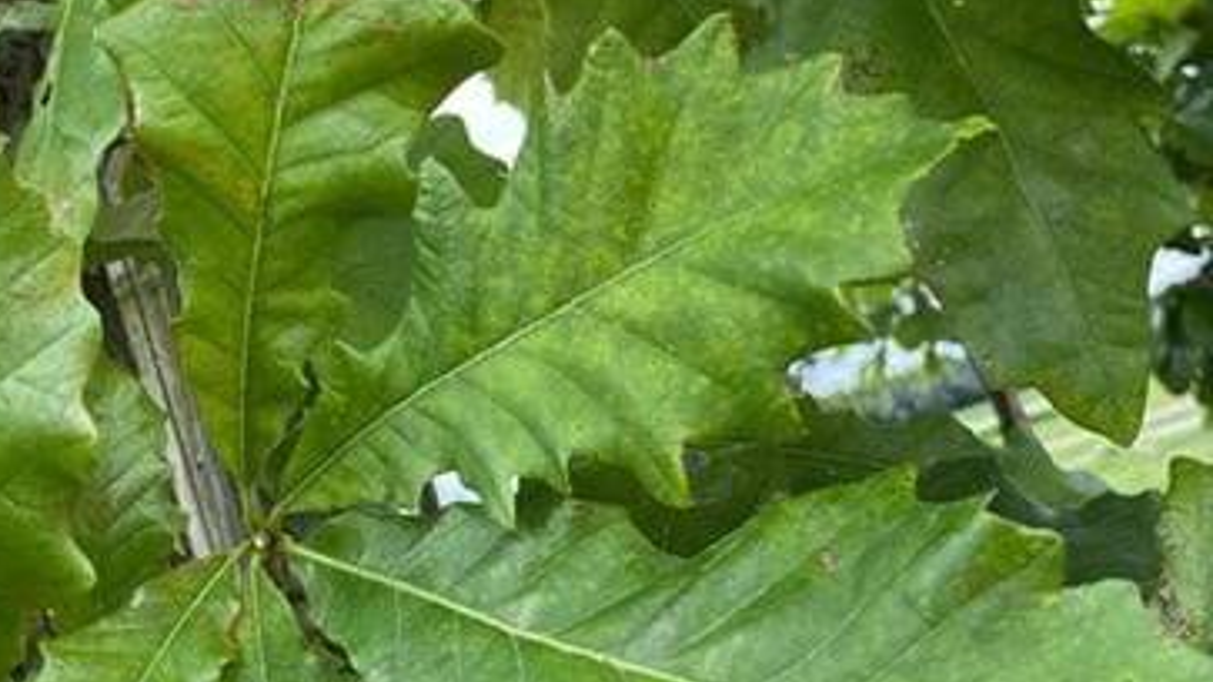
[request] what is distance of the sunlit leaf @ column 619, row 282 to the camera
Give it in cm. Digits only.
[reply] 63.2
